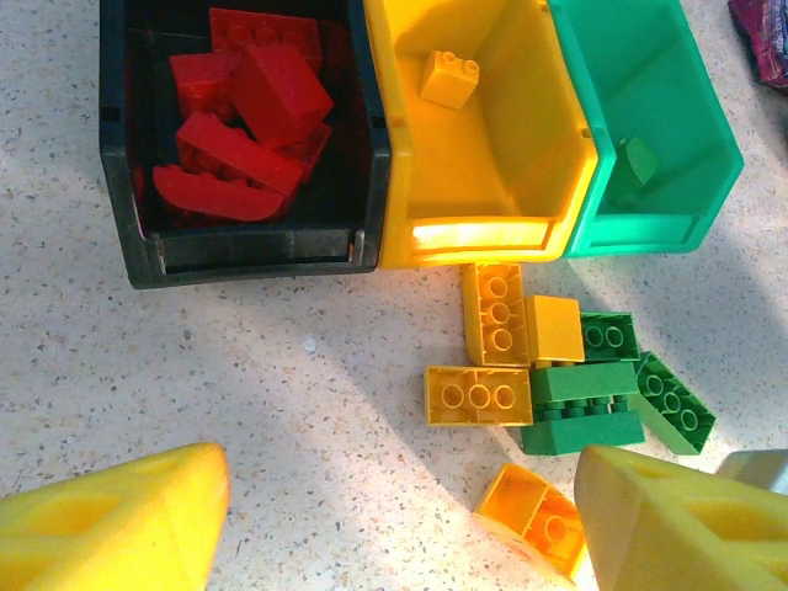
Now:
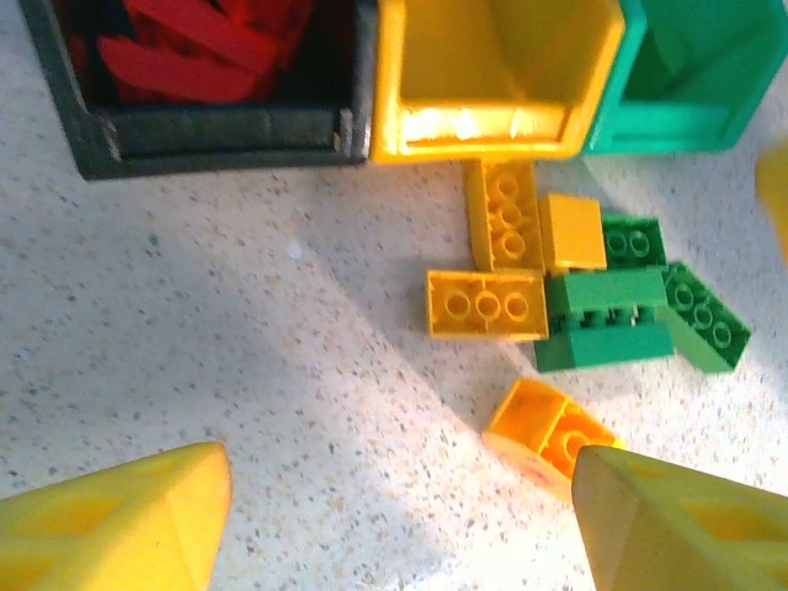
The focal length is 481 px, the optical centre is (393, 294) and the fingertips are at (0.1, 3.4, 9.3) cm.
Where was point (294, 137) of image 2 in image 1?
[314, 249]
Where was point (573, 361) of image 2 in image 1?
[554, 445]
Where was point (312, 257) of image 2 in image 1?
[324, 349]
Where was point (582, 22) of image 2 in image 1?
[563, 151]
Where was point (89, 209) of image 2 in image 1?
[132, 308]
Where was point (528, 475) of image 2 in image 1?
[514, 552]
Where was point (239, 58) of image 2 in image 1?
[269, 181]
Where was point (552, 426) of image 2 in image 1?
[535, 509]
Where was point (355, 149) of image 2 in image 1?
[366, 259]
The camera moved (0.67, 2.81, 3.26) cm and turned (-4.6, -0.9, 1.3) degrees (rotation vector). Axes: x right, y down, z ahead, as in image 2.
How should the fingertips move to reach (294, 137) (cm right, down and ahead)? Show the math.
In image 1: (314, 249)
Lens distortion: small
Corrected for the turn = (314, 249) rotated by (4.6, 0.9, -1.3) degrees = (319, 212)
Shift in y = 212 − 137 = 75 px
Pixels from centre = 212 − 294 = -82 px
Depth = (focal length × move down − pixels from centre × move ahead) / shift = (481 × 2.81 − (-82) × 3.26) / 75 = (1351.61 − (-267.32)) / 75 = 1618.93 / 75 = 21.6 cm
Right of the camera = (x − centre x) × depth / focal length = (294 − 393) × 21.6 / 481 = -4.4 cm
Down from the camera = (y − centre y) × depth / focal length = (137 − 294) × 21.6 / 481 = -7.1 cm
From the fingertips = (right, down, depth) − fingertips = (-4.4, -7.1, 21.6) − (0.1, 3.4, 9.3) = (-4.5, -10.5, 12.3) cm
Is that point where the fingertips would close? no
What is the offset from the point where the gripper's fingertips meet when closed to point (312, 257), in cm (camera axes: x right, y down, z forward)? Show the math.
In image 1: (324, 349)
Lens distortion: small
Corrected for the turn = (324, 349) rotated by (4.6, 0.9, -1.3) degrees = (333, 312)
Shift in y = 312 − 257 = 55 px
Pixels from centre = 312 − 294 = 18 px
Depth = (focal length × move down − pixels from centre × move ahead) / shift = (481 × 2.81 − 18 × 3.26) / 55 = (1351.61 − 58.68) / 55 = 1292.93 / 55 = 23.5 cm
Right of the camera = (x − centre x) × depth / focal length = (312 − 393) × 23.5 / 481 = -4.0 cm
Down from the camera = (y − centre y) × depth / focal length = (257 − 294) × 23.5 / 481 = -1.8 cm
From the fingertips = (right, down, depth) − fingertips = (-4.0, -1.8, 23.5) − (0.1, 3.4, 9.3) = (-4.1, -5.2, 14.2) cm
Is that point where the fingertips would close? no
